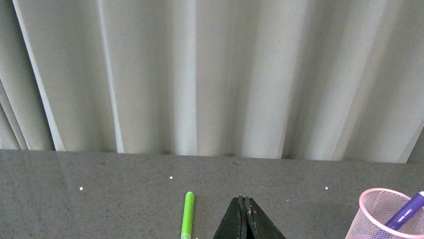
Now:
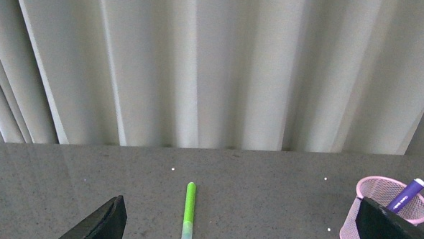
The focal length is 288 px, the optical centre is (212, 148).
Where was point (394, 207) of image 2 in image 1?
[398, 221]
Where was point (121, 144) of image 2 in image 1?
[119, 151]
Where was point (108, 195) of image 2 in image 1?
[104, 205]
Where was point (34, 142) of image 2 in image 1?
[29, 148]
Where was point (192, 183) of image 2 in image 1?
[190, 193]
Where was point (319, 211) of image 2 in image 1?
[320, 222]
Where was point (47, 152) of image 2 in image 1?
[42, 159]
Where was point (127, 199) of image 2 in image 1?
[124, 209]
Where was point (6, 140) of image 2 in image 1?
[0, 147]
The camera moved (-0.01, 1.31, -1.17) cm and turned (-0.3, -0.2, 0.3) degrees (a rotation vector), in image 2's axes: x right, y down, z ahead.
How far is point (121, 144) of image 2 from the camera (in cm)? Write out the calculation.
Same point in image 1: (119, 151)
Lens distortion: small
With the camera's turn undone = (119, 151) rotated by (0.3, 0.2, -0.3) degrees = (120, 150)
Parallax in y = 150 − 144 = 6 px, too small to triangulate
Estimated depth ≈ 66.0 cm
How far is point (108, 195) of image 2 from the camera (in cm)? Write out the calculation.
Same point in image 1: (104, 205)
Lens distortion: small
With the camera's turn undone = (104, 205) rotated by (0.3, 0.2, -0.3) degrees = (106, 204)
Parallax in y = 204 − 195 = 9 px, too small to triangulate
Estimated depth ≈ 51.2 cm
